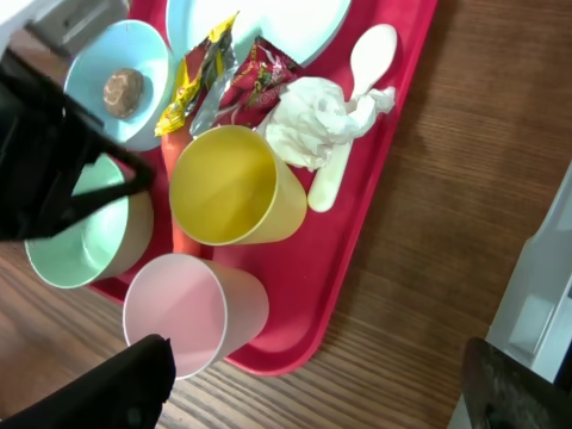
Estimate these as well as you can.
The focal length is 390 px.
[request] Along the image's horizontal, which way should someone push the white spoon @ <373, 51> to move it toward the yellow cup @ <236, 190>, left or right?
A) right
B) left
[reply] B) left
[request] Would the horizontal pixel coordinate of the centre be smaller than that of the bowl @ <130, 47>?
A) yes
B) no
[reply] B) no
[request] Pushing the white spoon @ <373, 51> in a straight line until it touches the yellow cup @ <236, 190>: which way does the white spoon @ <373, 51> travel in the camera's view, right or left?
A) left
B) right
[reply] A) left
